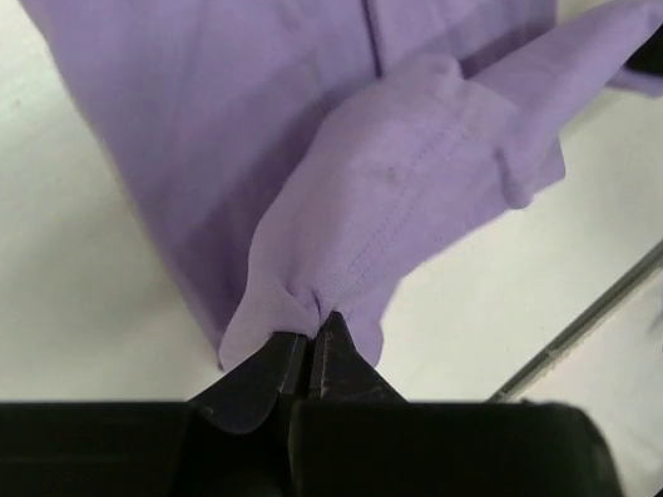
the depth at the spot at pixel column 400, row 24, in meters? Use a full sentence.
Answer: The z-distance from the camera to the spot at pixel column 400, row 24 is 0.232 meters.
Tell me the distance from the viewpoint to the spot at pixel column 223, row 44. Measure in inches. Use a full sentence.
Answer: The spot at pixel column 223, row 44 appears at a camera distance of 7.8 inches.
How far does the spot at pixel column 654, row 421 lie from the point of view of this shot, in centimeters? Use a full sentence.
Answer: The distance from the camera to the spot at pixel column 654, row 421 is 61.1 centimeters.
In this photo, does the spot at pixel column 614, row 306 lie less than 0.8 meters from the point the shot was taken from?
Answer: Yes.
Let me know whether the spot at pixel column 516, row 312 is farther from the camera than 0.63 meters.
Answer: No.
